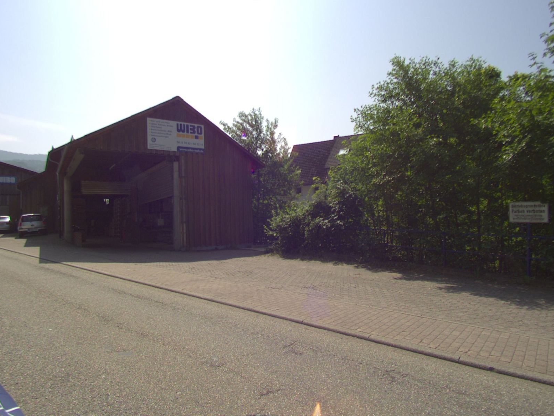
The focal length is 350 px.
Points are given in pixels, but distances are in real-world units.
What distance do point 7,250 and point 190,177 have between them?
8960 mm

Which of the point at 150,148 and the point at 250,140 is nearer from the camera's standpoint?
the point at 150,148

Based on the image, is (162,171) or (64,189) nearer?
(162,171)

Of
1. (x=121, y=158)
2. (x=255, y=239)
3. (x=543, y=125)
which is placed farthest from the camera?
(x=255, y=239)

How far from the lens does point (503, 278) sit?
29.5ft

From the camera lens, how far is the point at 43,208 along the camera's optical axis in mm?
27622

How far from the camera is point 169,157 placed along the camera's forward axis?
17.7 m

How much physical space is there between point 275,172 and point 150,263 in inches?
431

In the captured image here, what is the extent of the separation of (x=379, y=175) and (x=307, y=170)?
3121 centimetres

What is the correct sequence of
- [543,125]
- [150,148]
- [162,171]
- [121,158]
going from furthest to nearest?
1. [162,171]
2. [121,158]
3. [150,148]
4. [543,125]

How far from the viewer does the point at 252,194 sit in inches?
812

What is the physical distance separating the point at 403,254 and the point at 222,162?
10986 millimetres

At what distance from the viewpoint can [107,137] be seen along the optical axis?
15.5 m

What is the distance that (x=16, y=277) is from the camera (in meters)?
8.36

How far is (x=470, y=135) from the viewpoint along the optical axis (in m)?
10.1

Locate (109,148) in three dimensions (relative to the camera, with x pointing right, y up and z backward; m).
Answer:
(-7.74, 2.68, -15.59)

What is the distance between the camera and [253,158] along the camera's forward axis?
19.9 metres

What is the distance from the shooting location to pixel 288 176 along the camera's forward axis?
2308 centimetres

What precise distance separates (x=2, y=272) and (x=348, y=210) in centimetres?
1109

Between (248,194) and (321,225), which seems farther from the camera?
(248,194)

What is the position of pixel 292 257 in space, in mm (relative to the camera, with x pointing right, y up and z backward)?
(619, -1961, -14132)

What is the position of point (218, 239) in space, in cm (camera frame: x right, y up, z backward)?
(-319, -167, -1859)

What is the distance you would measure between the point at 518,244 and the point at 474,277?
262 cm
